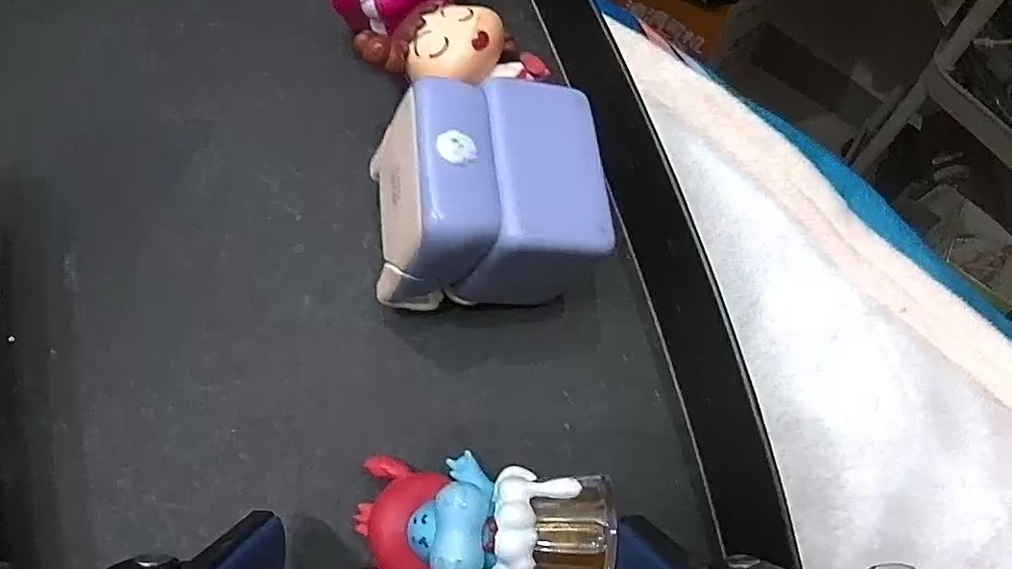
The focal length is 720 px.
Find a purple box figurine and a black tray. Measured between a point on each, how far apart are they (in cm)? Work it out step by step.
Purple box figurine: at (493, 190), depth: about 14.1 cm
Black tray: at (119, 35), depth: about 20.6 cm
Offset across the image: about 14.1 cm
Depth offset = 20.6 - 14.1 = 6.5 cm
Total distance = sqrt(offset across the image^2 + depth offset^2) = sqrt(14.1^2 + 6.5^2) = 15.5 cm
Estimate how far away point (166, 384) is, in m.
0.174
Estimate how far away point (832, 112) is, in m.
0.714
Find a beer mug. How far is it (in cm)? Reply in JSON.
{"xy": [557, 528], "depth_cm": 13.9}
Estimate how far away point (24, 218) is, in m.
0.189
